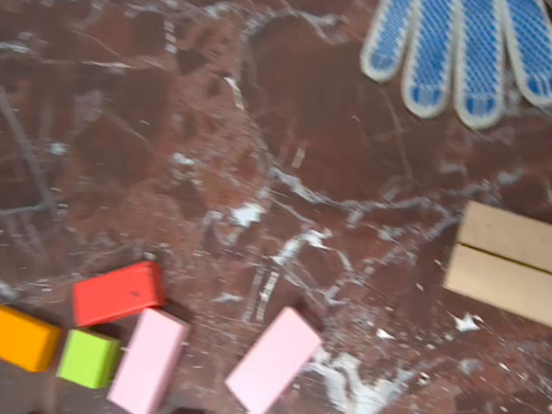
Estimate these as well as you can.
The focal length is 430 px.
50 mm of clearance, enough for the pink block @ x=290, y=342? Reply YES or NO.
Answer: YES
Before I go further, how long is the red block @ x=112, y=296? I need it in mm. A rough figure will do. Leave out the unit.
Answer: 66
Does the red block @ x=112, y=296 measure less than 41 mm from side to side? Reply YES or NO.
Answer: YES
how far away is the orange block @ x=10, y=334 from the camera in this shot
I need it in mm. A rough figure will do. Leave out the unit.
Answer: 310
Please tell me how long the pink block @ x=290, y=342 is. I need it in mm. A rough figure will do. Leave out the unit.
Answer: 61
